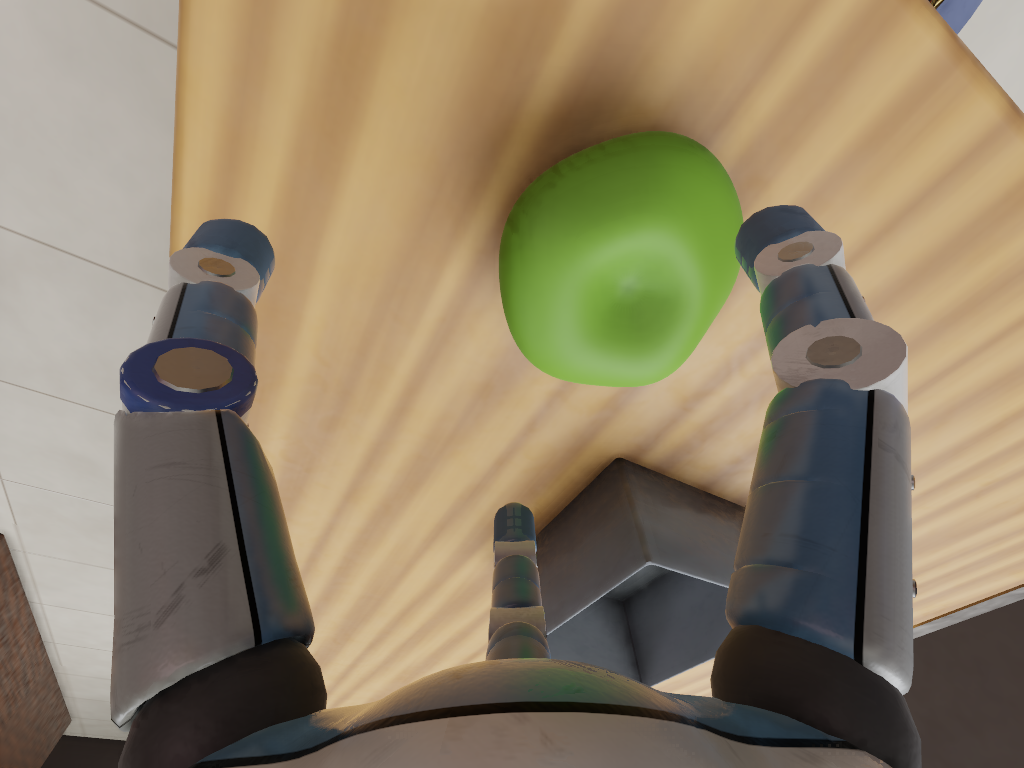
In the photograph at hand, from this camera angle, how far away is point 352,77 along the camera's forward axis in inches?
7.72

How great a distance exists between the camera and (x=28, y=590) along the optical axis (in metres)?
2.140

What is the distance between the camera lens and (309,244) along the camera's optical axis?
9.63 inches

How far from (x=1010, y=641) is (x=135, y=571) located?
279.7 cm

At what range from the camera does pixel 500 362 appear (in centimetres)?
29.9

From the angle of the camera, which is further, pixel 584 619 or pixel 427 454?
pixel 584 619

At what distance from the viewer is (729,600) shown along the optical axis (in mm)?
54

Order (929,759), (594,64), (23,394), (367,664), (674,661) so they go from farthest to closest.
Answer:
(929,759)
(23,394)
(367,664)
(674,661)
(594,64)

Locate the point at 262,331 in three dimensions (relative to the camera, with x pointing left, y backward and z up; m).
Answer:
(0.173, -0.281, 0.036)

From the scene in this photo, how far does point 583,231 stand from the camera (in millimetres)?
172

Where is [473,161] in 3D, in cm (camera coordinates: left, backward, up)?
(2.1, -21.9, 12.1)

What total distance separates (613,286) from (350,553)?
422mm

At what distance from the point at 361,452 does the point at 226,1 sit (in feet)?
0.952

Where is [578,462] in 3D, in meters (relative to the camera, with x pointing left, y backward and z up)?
(-0.061, -0.368, -0.072)

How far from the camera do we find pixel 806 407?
0.204 ft

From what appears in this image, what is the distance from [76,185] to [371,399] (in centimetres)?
122.9

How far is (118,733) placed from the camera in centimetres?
381.7

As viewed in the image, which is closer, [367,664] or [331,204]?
[331,204]

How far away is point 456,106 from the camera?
20.4 centimetres

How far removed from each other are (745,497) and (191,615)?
457 millimetres

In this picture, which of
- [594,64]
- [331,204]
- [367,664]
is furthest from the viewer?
[367,664]

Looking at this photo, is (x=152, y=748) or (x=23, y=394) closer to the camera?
(x=152, y=748)

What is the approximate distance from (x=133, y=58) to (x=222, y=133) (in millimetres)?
1022
